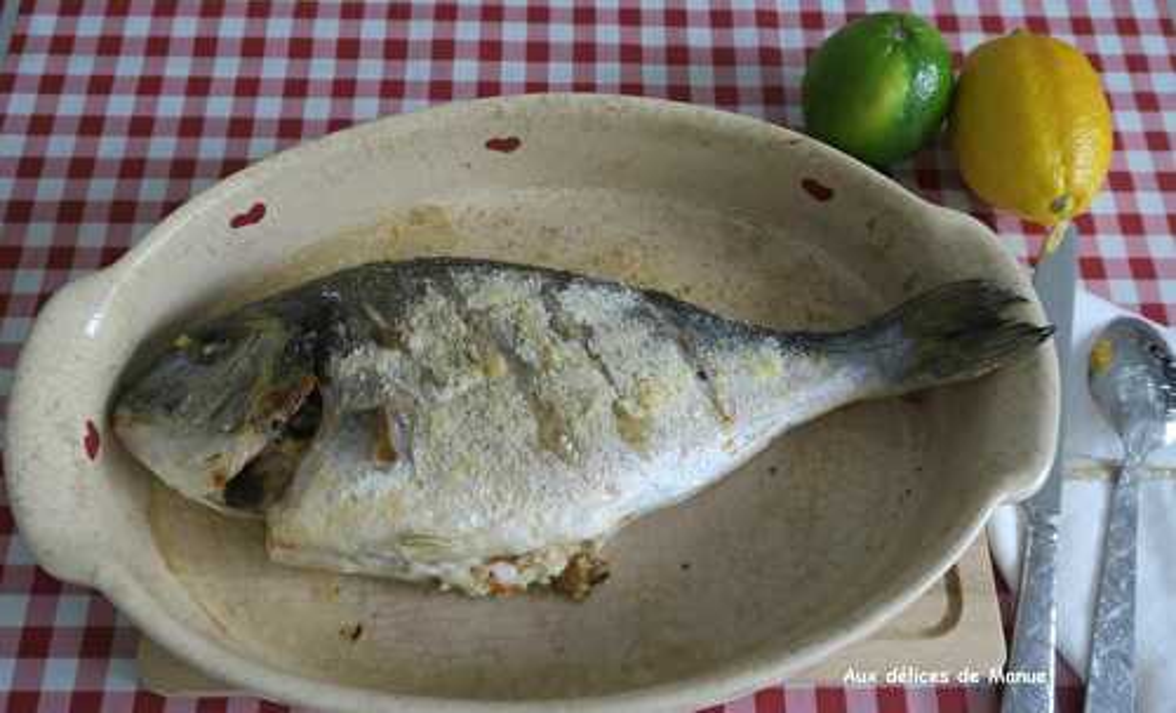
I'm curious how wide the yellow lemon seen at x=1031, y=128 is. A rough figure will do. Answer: 7 centimeters.
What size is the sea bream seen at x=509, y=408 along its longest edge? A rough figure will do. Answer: 33 centimeters.
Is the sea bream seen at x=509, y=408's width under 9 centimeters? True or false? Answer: False.
